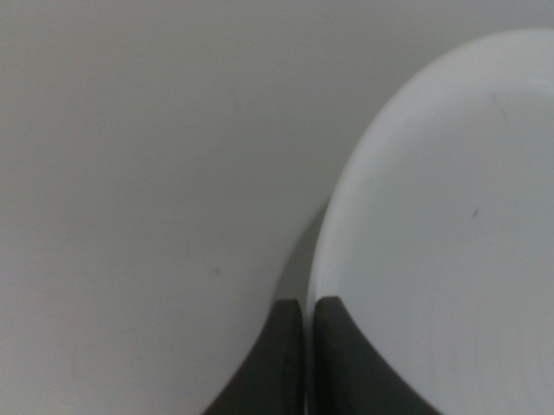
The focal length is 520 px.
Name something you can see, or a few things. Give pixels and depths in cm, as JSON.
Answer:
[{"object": "white bowl", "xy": [502, 231], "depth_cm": 15.4}]

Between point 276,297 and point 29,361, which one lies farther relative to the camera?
point 276,297

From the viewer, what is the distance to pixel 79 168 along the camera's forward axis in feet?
0.60

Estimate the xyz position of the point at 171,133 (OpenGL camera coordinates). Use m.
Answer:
(-0.039, 0.028, -0.195)

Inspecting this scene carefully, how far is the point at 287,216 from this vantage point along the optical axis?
0.19 meters

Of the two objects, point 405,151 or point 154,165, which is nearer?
point 405,151

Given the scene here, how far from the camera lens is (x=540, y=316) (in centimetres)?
15.2

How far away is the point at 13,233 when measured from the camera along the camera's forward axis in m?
0.17

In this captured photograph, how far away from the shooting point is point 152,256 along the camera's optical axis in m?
0.18

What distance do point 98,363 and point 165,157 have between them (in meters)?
0.07

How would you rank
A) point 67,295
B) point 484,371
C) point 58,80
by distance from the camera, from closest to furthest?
point 484,371
point 67,295
point 58,80

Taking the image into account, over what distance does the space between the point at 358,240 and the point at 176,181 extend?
0.250 ft

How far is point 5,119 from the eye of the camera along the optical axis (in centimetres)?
18.3

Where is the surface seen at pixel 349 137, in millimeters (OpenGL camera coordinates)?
(29, 29, -212)

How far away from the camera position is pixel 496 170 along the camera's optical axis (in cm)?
15.7

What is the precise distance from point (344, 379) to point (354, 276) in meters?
0.06

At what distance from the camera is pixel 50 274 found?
0.561ft

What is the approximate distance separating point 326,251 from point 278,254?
0.152 feet
